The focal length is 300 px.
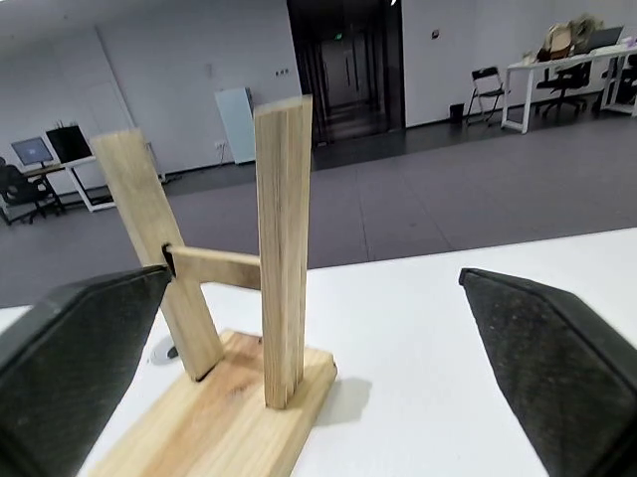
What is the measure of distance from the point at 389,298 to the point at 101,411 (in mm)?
340

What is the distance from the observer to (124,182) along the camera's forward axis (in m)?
0.217

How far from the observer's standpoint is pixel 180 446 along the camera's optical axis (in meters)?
0.241

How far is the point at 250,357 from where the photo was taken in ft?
1.002

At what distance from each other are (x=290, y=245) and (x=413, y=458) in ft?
0.600

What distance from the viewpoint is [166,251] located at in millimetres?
242

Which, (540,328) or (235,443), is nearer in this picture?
(540,328)

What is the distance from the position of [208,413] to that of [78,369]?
0.219 metres

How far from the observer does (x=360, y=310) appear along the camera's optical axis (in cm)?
37.7

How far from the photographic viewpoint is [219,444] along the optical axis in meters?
0.233

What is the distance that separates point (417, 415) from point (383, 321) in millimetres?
118

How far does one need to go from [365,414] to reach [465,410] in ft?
0.264

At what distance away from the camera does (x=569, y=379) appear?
64mm

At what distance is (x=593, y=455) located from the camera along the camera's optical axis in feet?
0.204

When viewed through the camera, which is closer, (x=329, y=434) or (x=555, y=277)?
(x=329, y=434)

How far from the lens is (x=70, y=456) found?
78mm

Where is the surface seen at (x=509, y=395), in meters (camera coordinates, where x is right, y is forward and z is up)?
(0.051, 0.080, -0.037)

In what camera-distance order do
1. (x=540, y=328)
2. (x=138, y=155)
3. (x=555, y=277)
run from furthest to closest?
1. (x=555, y=277)
2. (x=138, y=155)
3. (x=540, y=328)

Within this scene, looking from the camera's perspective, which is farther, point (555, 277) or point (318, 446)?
point (555, 277)

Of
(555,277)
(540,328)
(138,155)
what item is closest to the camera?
(540,328)

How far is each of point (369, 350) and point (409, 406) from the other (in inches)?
2.90

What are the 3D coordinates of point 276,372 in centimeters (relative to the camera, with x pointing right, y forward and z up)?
(-3.1, 23.2, -8.9)

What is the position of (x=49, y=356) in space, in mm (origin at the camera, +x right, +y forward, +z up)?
(-60, 67, -22)
